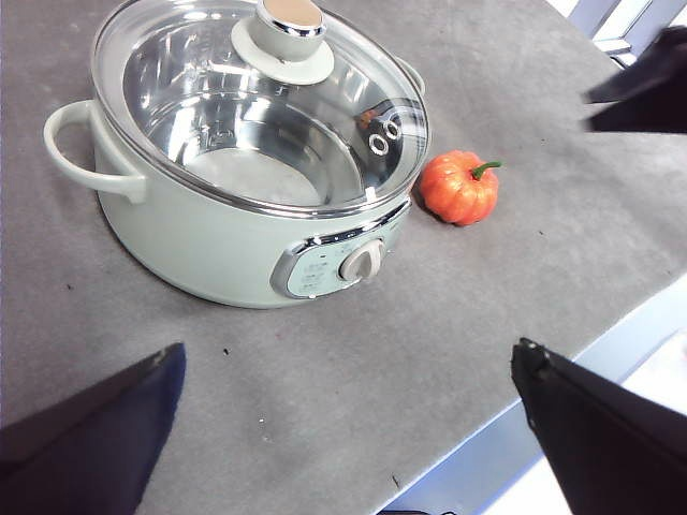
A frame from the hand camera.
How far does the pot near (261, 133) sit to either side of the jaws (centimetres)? Probably 8.8 cm left.
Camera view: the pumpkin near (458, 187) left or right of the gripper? right
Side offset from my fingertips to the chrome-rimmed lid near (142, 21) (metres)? 0.142 m left to line up with the chrome-rimmed lid near (142, 21).
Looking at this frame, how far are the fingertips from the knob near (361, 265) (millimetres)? It's 227 mm.
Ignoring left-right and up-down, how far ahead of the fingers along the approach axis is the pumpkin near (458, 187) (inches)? Still 15.3 in.
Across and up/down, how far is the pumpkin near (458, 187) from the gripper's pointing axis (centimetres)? To line the gripper up with the pumpkin near (458, 187) in its own frame, it should move 11.2 cm right and 3.7 cm down.
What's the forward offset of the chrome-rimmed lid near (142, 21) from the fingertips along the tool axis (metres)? It's 0.253 m.
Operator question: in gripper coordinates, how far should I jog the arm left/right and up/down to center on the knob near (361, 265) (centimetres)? In the tool frame, pointing the fingers straight at the knob near (361, 265) calls for a shift of 0.7 cm right and 5.9 cm down.
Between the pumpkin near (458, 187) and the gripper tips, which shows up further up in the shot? In the shot, the pumpkin near (458, 187) appears further up.
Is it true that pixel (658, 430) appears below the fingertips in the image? Yes.
